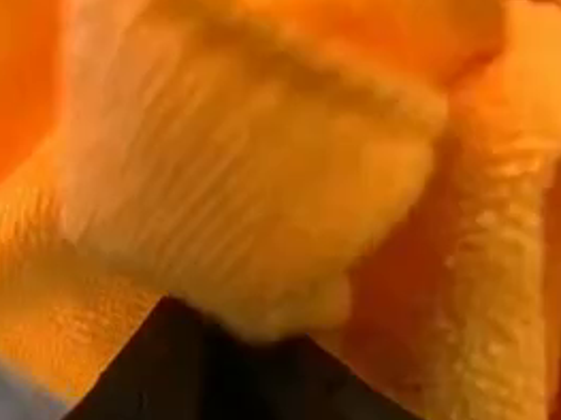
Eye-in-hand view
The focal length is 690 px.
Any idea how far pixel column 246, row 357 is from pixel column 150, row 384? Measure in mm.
14 mm

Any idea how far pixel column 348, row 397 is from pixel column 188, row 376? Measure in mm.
17 mm

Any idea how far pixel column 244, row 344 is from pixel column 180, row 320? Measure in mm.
10 mm

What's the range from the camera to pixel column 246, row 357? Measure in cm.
8.2 cm

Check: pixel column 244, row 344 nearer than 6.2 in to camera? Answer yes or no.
yes

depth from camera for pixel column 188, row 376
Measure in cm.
7.4 cm

